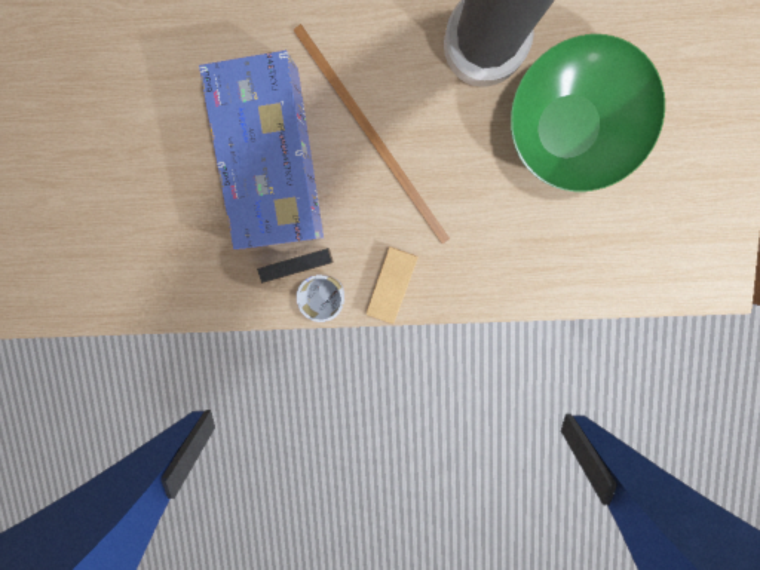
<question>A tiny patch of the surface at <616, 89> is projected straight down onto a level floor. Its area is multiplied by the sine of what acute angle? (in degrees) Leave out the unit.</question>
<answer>54</answer>
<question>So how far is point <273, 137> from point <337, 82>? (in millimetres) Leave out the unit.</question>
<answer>100</answer>
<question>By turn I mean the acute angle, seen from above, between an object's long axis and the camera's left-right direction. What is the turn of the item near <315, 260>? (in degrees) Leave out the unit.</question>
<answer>16</answer>
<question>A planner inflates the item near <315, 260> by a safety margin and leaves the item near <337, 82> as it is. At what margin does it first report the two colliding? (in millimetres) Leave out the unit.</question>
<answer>112</answer>
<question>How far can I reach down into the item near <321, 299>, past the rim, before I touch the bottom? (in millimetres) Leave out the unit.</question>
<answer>56</answer>
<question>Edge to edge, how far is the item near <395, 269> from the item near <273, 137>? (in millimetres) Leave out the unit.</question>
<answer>78</answer>
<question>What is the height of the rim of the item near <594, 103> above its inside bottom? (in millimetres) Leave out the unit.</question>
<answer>40</answer>
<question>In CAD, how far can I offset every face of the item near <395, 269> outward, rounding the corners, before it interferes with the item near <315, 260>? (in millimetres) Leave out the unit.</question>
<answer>57</answer>
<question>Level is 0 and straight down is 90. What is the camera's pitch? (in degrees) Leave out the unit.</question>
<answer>81</answer>
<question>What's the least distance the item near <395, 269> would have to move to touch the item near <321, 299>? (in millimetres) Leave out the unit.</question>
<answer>32</answer>
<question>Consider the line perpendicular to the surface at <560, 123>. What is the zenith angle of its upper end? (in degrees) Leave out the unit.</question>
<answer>0</answer>
